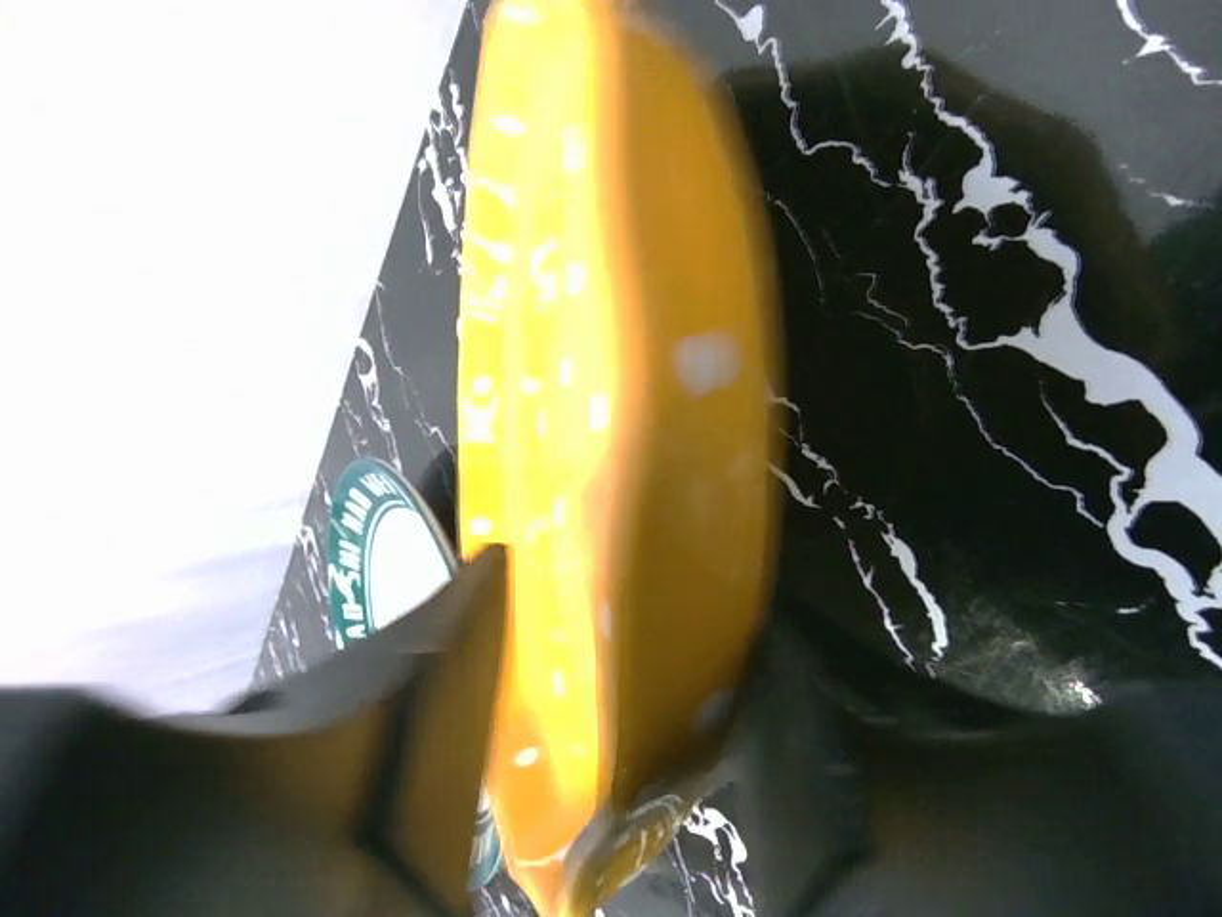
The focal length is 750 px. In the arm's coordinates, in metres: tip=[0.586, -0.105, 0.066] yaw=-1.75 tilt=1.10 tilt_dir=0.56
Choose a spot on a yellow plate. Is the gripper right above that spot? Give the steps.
Yellow plate: pixel (617, 335)
Where the gripper would land: (782, 527)
Gap right in the picture ≈ 0.040 m (as if seen from straight overhead; perspective puts the point's pixel left of the landing spot)
Gap up in the picture ≈ 0.044 m
Picture right, in the arm's axes = (cos(yaw), sin(yaw)) = (cos(-1.75), sin(-1.75)) = (-0.178, -0.984)
Picture up, in the arm's axes = (-sin(yaw), cos(yaw)) = (0.984, -0.178)
Move = gap right × picture right + gap up × picture up = 0.040 × (-0.178, -0.984) + 0.044 × (0.984, -0.178) = (0.036, -0.047) m
New position = tip + move = (0.586, -0.105) + (0.036, -0.047) = (0.622, -0.152) m
Length of the move = √(0.036² + (-0.047)²) = 0.059 m
Lined up (within 0.02 m)? 0.059 ≥ 0.02, so no
